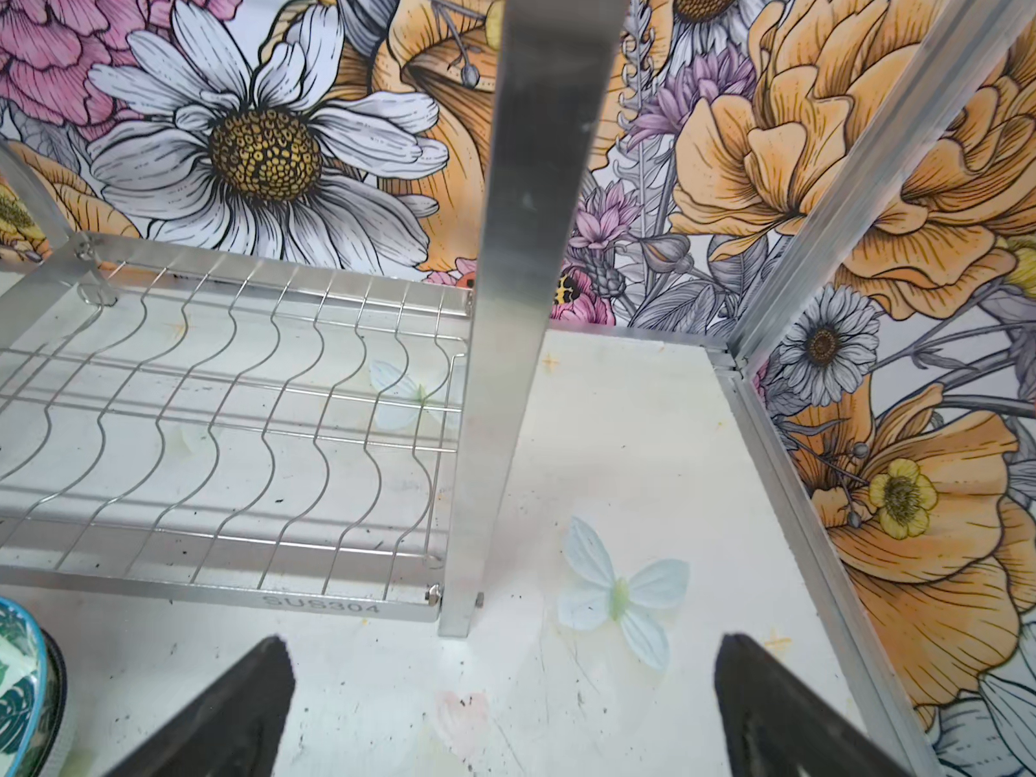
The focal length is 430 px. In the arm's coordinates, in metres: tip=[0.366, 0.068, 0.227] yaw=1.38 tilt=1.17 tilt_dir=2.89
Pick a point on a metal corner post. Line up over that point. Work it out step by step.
Metal corner post: pixel (561, 36)
Going straight down, the gripper lands at: (452, 751)
Error right in the image ~ 0.000 m
Error up in the image ~ 0.067 m
Image right, in the arm's axes = (cos(yaw), sin(yaw)) = (cos(1.38), sin(1.38)) = (0.190, 0.982)
Image up, in the arm's axes = (-sin(yaw), cos(yaw)) = (-0.982, 0.190)
Move = error right * image right + error up * image up = 0.000 * (0.190, 0.982) + 0.067 * (-0.982, 0.190) = (-0.066, 0.013) m
Goal = tip + move = (0.366, 0.068) + (-0.066, 0.013) = (0.300, 0.081) m
Length of the move = sqrt((-0.066)**2 + 0.013**2) = 0.067 m
Lined up before the move (within 0.02 m)? 0.067 >= 0.02, so no
